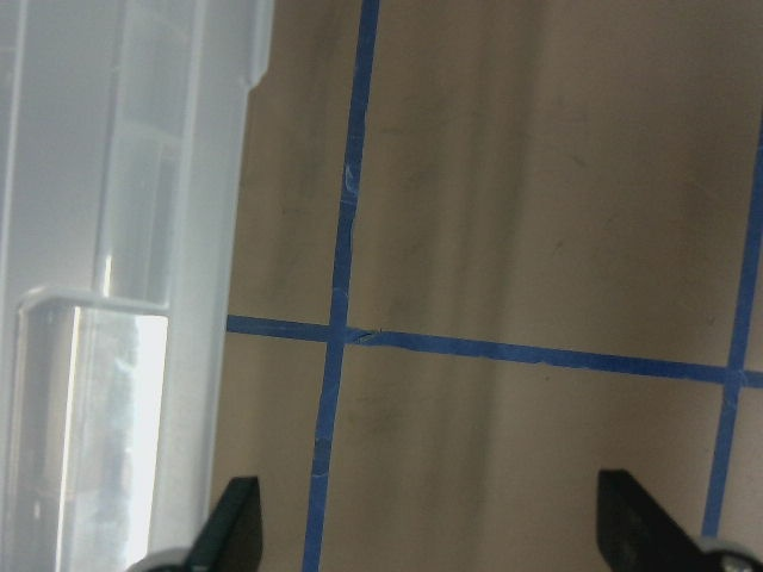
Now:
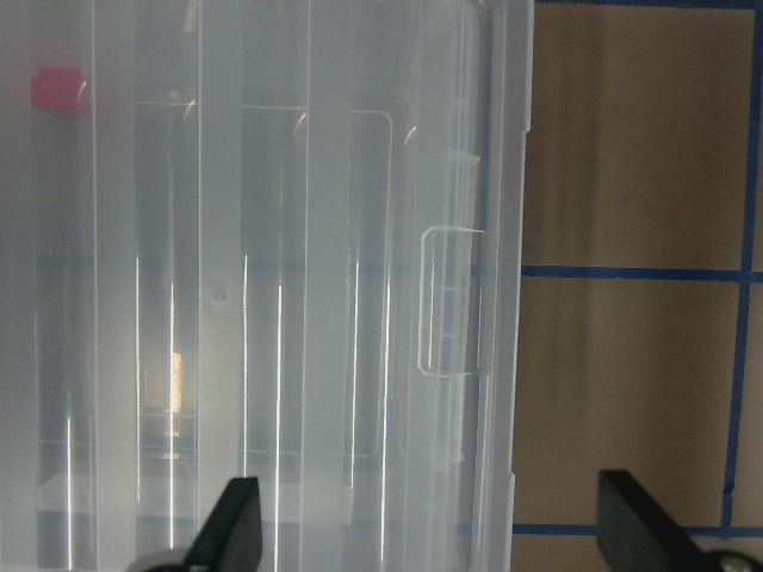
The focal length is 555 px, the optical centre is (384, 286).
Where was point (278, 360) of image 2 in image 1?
out of view
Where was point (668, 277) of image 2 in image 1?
[617, 367]
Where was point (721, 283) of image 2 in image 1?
[697, 383]
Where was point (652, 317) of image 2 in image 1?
[589, 426]
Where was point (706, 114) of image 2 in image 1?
[694, 127]
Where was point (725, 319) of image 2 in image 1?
[698, 439]
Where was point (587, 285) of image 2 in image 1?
[494, 370]
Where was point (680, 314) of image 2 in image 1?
[631, 424]
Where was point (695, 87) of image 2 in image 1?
[682, 83]
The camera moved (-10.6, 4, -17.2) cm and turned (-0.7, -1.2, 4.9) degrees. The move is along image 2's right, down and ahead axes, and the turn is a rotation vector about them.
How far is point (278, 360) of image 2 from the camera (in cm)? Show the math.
Same point in image 1: out of view, so can't triangulate
Depth by eye ≈ 40.4 cm
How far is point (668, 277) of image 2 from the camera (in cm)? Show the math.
Same point in image 1: (617, 367)
Lens distortion: small
With the camera's turn undone = (617, 367) rotated by (0.7, 1.2, -4.9) degrees = (636, 340)
Disparity in y = 340 - 277 = 63 px
Pixels from centre = 340 - 286 = 54 px
Depth = (focal length * move down - pixels from centre * move ahead) / disparity = (555 * 4 - 54 * (-17.2)) / 63 = (2220 - (-928.8)) / 63 = 3148.8 / 63 = 50.0 cm
